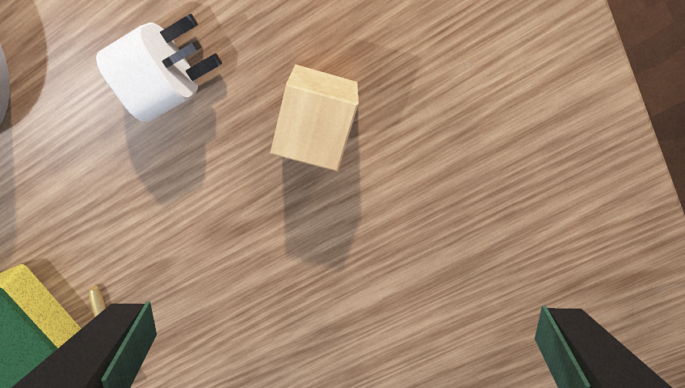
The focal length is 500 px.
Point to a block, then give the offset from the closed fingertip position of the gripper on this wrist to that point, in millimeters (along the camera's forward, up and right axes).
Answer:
(315, 118), offset (133, 62, -13)

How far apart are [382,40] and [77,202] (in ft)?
0.686

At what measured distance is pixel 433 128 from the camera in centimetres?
28.4

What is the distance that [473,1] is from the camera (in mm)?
254

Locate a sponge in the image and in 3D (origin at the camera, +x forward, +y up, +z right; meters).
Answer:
(28, 324), at (0.312, -0.082, -0.197)

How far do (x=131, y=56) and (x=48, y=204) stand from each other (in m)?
0.135

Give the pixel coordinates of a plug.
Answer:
(153, 69)

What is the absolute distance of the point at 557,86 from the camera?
0.273 meters

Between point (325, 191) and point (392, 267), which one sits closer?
point (325, 191)

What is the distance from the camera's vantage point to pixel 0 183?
303 mm

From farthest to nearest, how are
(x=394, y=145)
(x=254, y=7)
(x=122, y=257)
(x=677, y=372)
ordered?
1. (x=677, y=372)
2. (x=122, y=257)
3. (x=394, y=145)
4. (x=254, y=7)

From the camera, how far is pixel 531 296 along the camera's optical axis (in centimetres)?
33.5

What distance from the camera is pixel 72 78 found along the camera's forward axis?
27.4 cm

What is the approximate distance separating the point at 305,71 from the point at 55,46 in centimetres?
13.6

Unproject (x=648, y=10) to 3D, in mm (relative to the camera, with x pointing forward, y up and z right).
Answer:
(991, 365, 611)

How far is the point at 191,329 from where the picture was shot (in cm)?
35.1

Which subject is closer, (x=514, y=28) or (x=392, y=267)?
(x=514, y=28)

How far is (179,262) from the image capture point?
326 mm

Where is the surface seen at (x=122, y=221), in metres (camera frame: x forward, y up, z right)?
(0.313, -0.018, -0.139)
